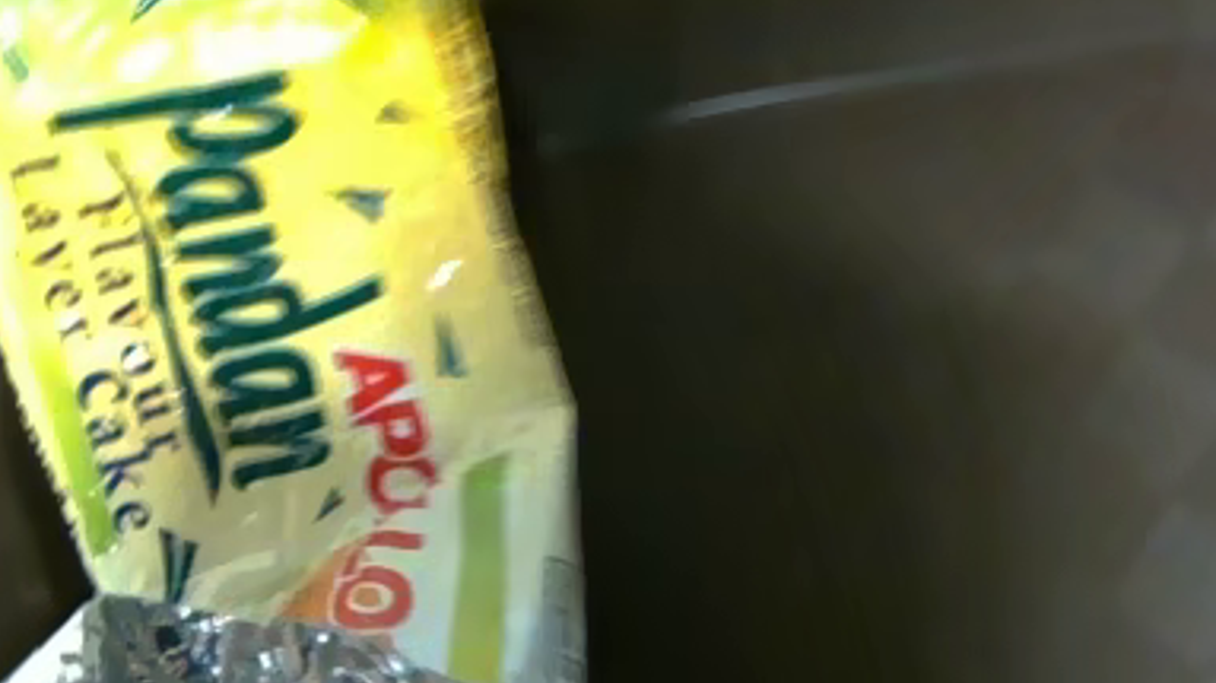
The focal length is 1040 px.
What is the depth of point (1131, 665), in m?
0.102
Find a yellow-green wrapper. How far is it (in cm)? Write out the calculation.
Position in the image: (195, 49)
Edge pixels: (17, 391), (524, 271)
Span in the image = sqrt((524 - 17)^2 + (391 - 271)^2) = 521 px
Real span: about 4.6 cm
Distance = focal length * real span / span in the image = 1040 * 4.6 / 521 = 9.2 cm
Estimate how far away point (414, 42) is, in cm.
9.1
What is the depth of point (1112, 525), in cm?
10.4
